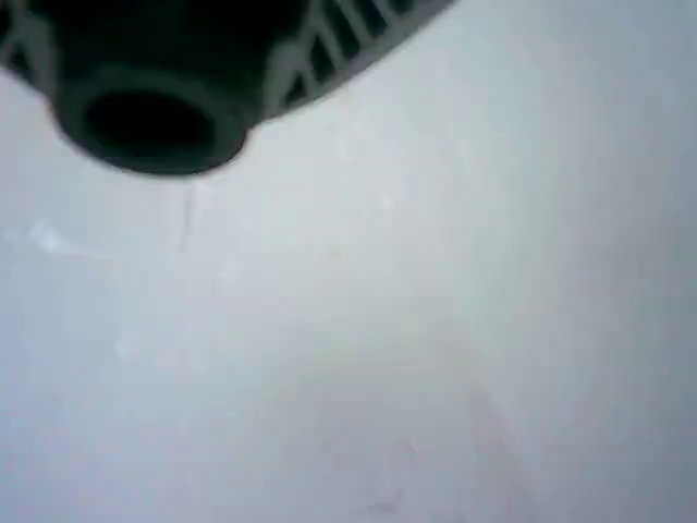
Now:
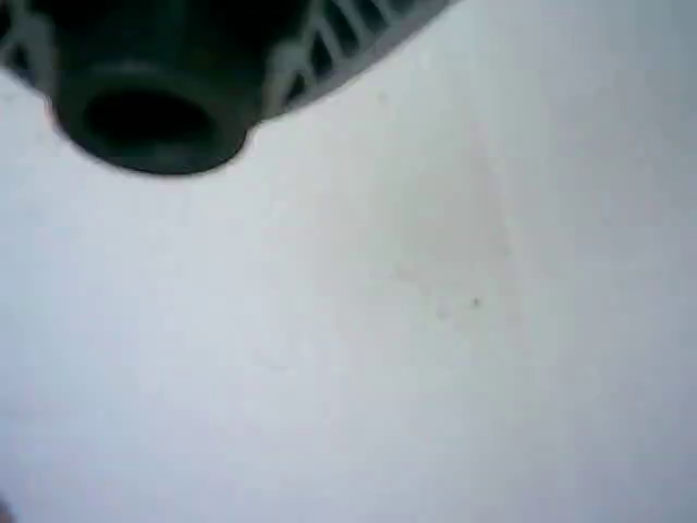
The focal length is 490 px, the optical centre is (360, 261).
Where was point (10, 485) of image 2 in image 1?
out of view
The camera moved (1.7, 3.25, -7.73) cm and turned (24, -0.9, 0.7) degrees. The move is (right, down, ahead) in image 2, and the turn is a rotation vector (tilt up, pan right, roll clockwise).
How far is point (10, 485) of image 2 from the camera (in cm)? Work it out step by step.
In image 1: out of view, so can't triangulate
Estimated depth ≈ 27.8 cm
